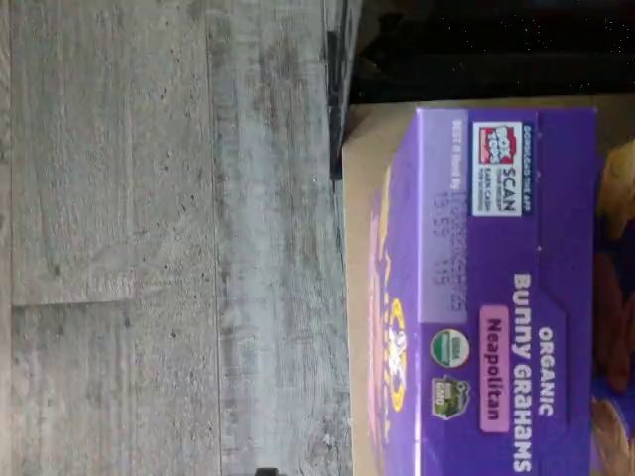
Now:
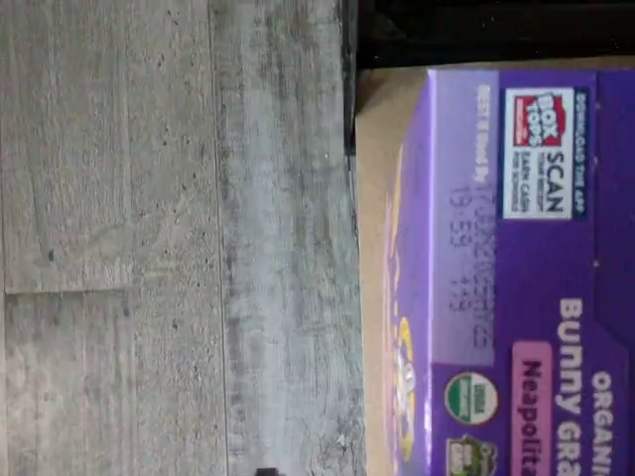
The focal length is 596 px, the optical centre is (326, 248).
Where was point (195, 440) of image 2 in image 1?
[191, 442]
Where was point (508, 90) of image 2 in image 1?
[475, 123]
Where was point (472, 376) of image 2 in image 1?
[451, 332]
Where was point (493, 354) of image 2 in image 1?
[466, 315]
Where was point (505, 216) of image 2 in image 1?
[474, 214]
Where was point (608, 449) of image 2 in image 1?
[551, 384]
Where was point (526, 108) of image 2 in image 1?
[487, 136]
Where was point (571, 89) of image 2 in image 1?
[520, 123]
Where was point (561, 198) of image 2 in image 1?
[513, 201]
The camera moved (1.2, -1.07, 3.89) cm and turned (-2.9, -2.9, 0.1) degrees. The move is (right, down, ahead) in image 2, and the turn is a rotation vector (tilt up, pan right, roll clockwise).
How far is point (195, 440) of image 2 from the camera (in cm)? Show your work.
Same point in image 1: (191, 442)
Lens distortion: small
Corrected for the turn = (191, 442) rotated by (2.9, 2.9, -0.1) degrees = (224, 408)
Shift in y = 408 - 440 = -32 px
Pixels from centre = 408 - 248 = 160 px
Depth = (focal length * move down - pixels from centre * move ahead) / shift = (596 * (-1.07) - 160 * 3.89) / (-32) = (-637.72 - 622.4) / (-32) = -1260.12 / (-32) = 39.4 cm
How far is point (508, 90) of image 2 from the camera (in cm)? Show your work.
Same point in image 1: (475, 123)
Lens distortion: small
Corrected for the turn = (475, 123) rotated by (2.9, 2.9, -0.1) degrees = (509, 89)
Shift in x = 509 - 508 = 1 px, too small to triangulate
Depth by eye: about 11.4 cm
